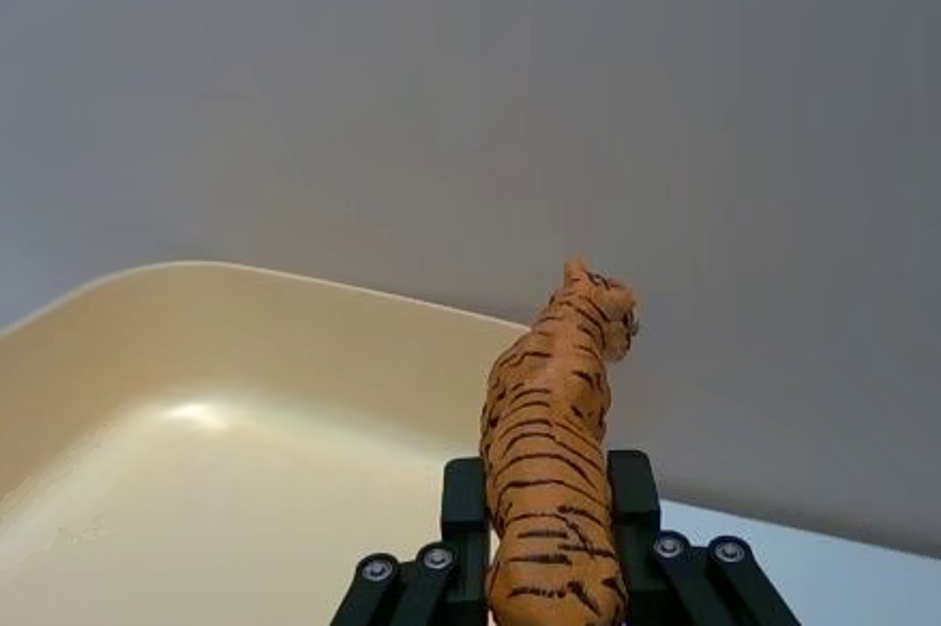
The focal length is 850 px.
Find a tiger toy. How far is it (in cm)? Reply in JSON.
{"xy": [556, 588], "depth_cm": 14.2}
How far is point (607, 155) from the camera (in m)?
0.32
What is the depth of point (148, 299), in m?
0.40
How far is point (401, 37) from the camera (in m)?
0.32
